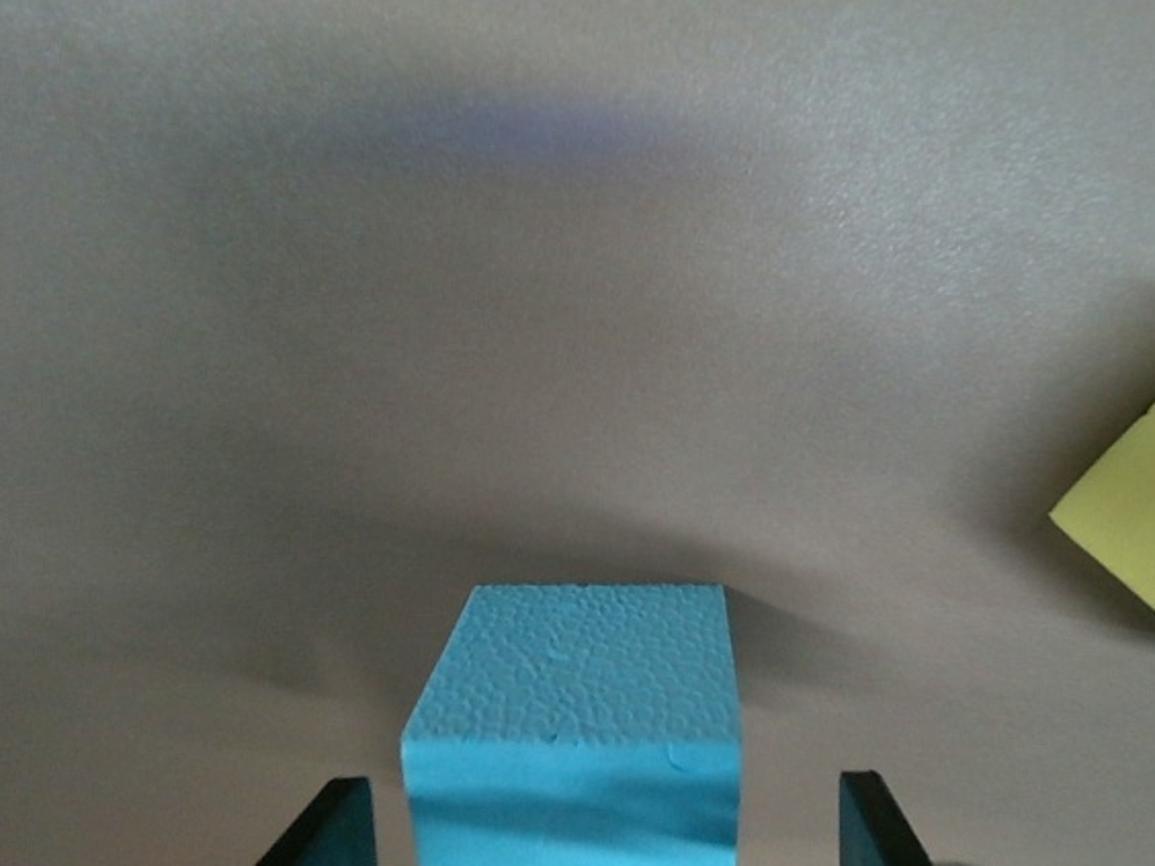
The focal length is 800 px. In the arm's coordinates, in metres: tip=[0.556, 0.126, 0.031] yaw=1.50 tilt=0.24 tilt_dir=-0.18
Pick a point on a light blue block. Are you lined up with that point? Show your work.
Light blue block: at (570, 746)
Going straight down, the gripper lands at: (608, 782)
Offset right in the image ~ -0.003 m
Offset up in the image ~ 0.028 m
Image right, in the arm's axes = (cos(yaw), sin(yaw)) = (cos(1.50), sin(1.50)) = (0.071, 0.997)
Image up, in the arm's axes = (-sin(yaw), cos(yaw)) = (-0.997, 0.071)
Move = offset right * image right + offset up * image up = -0.003 * (0.071, 0.997) + 0.028 * (-0.997, 0.071) = (-0.028, -0.001) m
Goal = tip + move = (0.556, 0.126) + (-0.028, -0.001) = (0.528, 0.125) m
Distance to move = sqrt((-0.028)**2 + (-0.001)**2) = 0.028 m
Lined up (within 0.02 m)? 0.028 >= 0.02, so no
